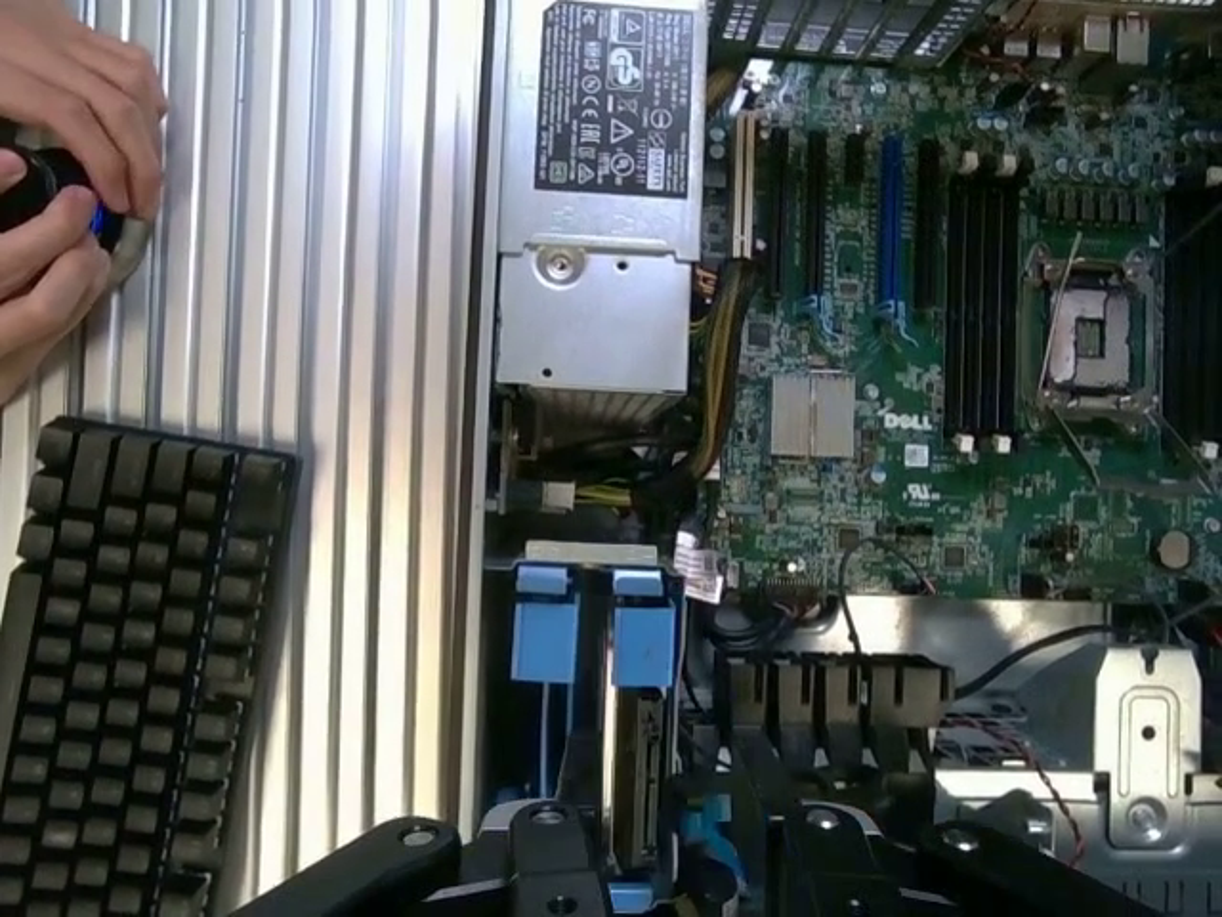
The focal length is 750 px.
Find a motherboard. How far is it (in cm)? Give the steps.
Location: (982, 363)
Opposite edges: (962, 67), (962, 597)
Size in the image = 597 - 67 = 530 px
True size: about 28.5 cm
Depth = focal length * true size / size in the image = 750 * 28.5 / 530 = 40.3 cm
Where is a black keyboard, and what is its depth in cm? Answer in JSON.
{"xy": [155, 533], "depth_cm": 36.4}
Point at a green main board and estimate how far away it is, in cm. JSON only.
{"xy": [787, 516], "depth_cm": 39.1}
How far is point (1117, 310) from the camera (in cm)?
40.3
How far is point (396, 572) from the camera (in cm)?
40.5
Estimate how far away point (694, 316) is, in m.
0.36
